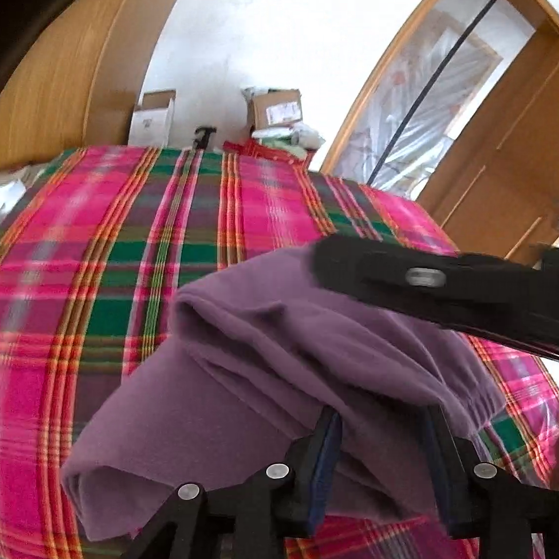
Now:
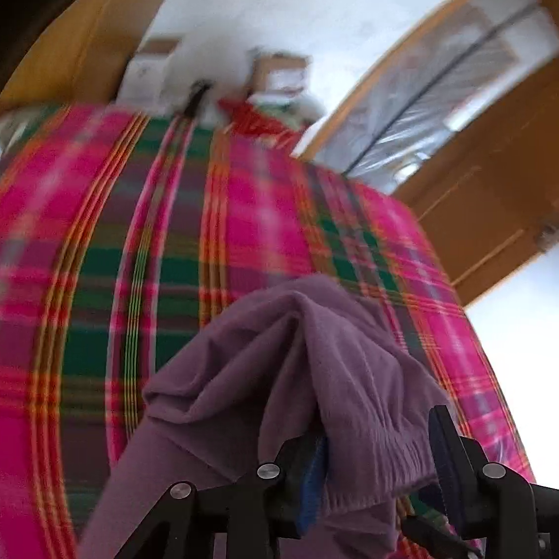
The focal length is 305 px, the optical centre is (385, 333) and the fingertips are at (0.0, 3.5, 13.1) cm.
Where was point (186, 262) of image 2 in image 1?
[205, 247]
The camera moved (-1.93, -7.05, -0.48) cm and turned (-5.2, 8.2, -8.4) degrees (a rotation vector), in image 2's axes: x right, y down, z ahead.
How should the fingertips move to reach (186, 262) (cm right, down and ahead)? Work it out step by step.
Same point in image 1: (205, 247)
Lens distortion: too large to triangulate
Estimated depth ≈ 22.2 cm
Right of the camera ≈ -17.6 cm
Down from the camera ≈ -6.3 cm
From the fingertips = (right, down, depth) - fingertips = (-17.6, -6.3, 22.2) - (0.0, 3.5, 13.1) = (-17.6, -9.8, 9.1) cm
Between the fingers? no
